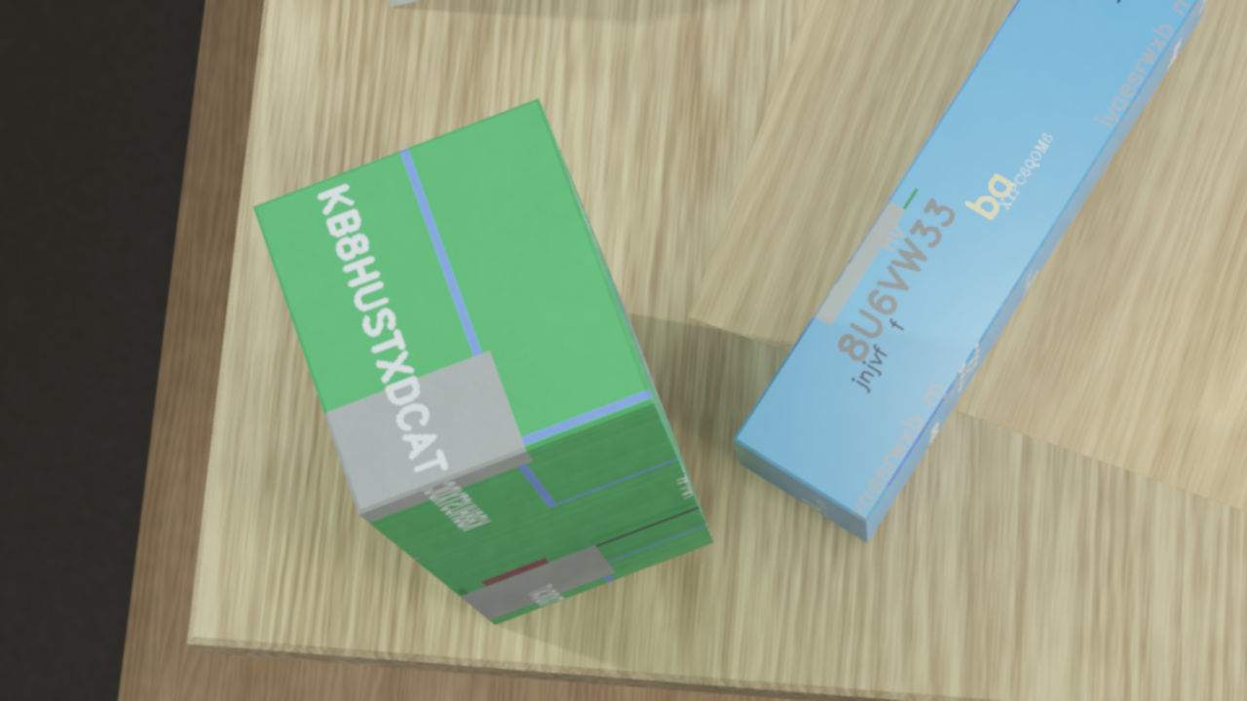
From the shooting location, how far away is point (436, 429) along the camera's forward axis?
0.562 metres

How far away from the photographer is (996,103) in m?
0.735

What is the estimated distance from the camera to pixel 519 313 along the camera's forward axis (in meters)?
0.566

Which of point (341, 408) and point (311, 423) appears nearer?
point (341, 408)

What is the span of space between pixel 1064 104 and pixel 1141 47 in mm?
26

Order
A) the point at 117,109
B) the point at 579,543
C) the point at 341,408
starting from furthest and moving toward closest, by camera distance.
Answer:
the point at 117,109
the point at 579,543
the point at 341,408

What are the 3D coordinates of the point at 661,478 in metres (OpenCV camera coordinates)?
(0.009, 0.030, 0.640)

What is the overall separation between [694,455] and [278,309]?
129mm

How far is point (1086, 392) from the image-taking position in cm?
75.5

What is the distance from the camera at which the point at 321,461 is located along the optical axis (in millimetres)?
772

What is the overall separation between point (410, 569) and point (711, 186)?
0.457 ft

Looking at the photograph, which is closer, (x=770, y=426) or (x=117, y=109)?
(x=770, y=426)

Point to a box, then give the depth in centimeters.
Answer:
(482, 367), 56.4 centimeters

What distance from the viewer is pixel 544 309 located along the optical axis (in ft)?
1.856

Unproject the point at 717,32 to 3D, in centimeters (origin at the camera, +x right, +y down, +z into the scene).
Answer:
(2.7, -9.3, 78.8)

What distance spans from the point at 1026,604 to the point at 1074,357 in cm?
7.1

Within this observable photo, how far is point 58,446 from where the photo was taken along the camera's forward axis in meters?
1.360

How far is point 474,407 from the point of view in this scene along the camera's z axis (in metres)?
0.563
